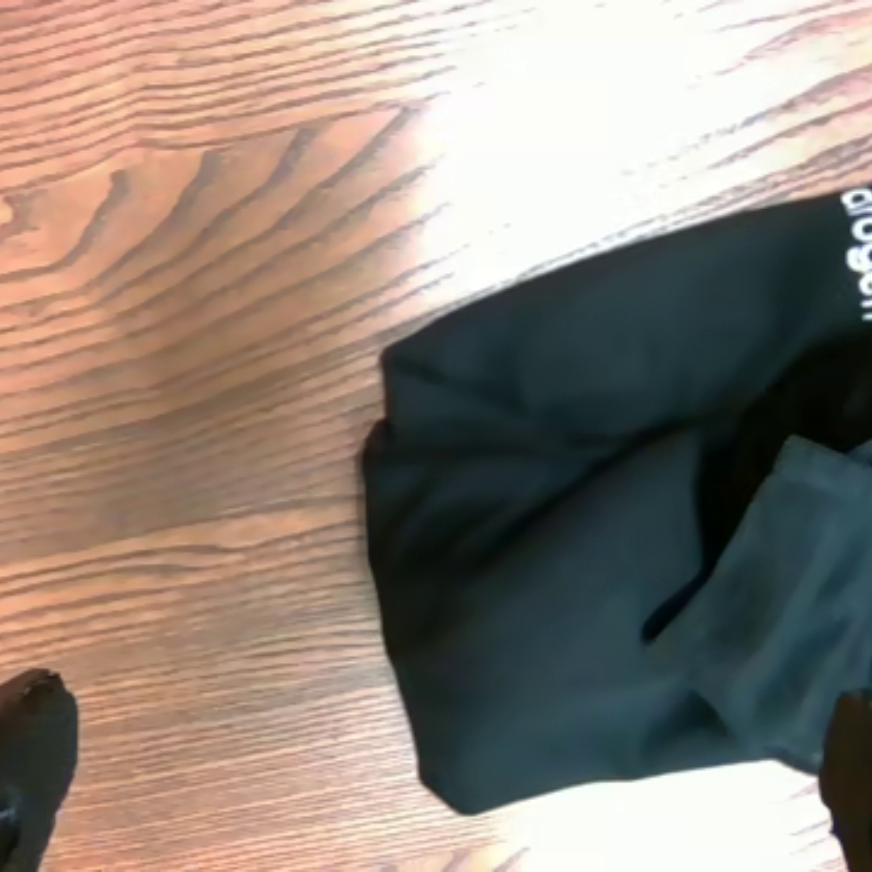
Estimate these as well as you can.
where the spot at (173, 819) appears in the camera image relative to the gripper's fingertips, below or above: below
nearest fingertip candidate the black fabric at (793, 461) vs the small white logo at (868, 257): the black fabric
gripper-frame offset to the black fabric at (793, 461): right by 93 mm, down by 28 mm, forward by 119 mm
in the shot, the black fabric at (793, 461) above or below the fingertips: above
